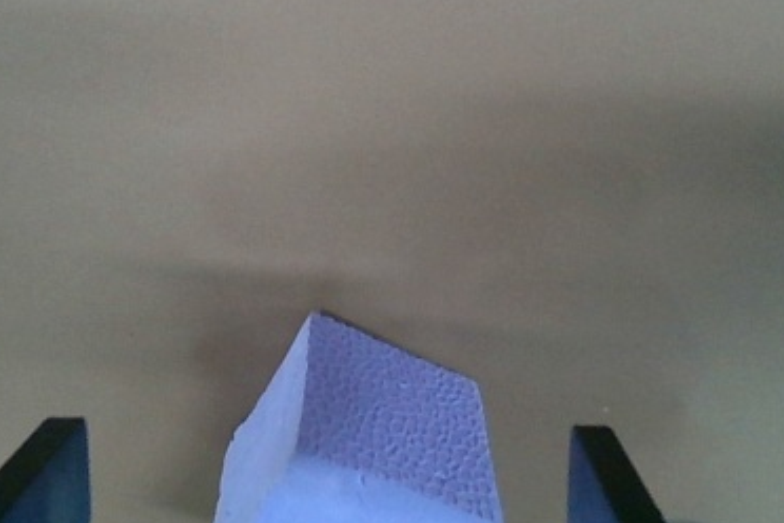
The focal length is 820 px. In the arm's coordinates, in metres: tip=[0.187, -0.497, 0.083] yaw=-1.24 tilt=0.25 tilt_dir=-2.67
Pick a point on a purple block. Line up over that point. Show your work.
Purple block: at (359, 511)
Where the gripper would land: (336, 263)
Offset right in the image ≈ 0.005 m
Offset up in the image ≈ -0.022 m
Image right, in the arm's axes = (cos(yaw), sin(yaw)) = (cos(-1.24), sin(-1.24)) = (0.325, -0.946)
Image up, in the arm's axes = (-sin(yaw), cos(yaw)) = (0.946, 0.325)
Move = offset right · image right + offset up · image up = 0.005 · (0.325, -0.946) + (-0.022) · (0.946, 0.325) = (-0.019, -0.012) m
New position = tip + move = (0.187, -0.497) + (-0.019, -0.012) = (0.168, -0.509) m
Length of the move = √((-0.019)² + (-0.012)²) = 0.022 m
Lined up already (within 0.02 m)? 0.022 ≥ 0.02, so no
